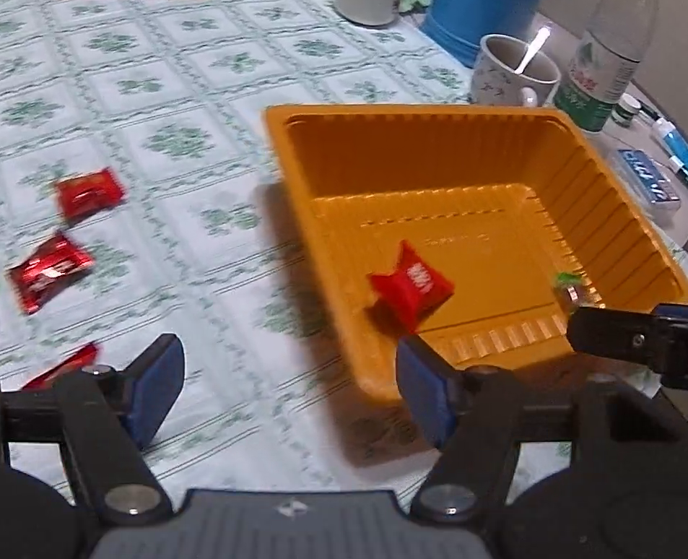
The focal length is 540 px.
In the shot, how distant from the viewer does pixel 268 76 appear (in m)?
0.476

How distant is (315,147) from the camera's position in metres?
0.365

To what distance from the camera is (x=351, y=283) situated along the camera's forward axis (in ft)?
1.156

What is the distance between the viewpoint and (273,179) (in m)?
0.396

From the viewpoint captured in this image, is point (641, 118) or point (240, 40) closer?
point (240, 40)

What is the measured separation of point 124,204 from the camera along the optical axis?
13.60 inches

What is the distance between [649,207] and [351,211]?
12.14 inches

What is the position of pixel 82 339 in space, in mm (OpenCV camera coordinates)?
(-148, 37, 282)

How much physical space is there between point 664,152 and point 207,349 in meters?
0.605

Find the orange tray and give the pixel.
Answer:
(306,162)

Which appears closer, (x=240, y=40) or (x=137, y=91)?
(x=137, y=91)

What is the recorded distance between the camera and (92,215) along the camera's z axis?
334mm

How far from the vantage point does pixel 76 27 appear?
466 millimetres

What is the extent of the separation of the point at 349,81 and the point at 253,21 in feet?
0.476

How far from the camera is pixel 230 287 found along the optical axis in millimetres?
329

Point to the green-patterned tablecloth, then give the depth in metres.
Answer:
[89, 60], 0.437 metres

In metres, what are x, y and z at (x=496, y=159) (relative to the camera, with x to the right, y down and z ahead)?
(0.129, -0.097, 0.433)

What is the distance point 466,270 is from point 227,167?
0.633 feet

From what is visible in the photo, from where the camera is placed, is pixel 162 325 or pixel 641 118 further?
pixel 641 118
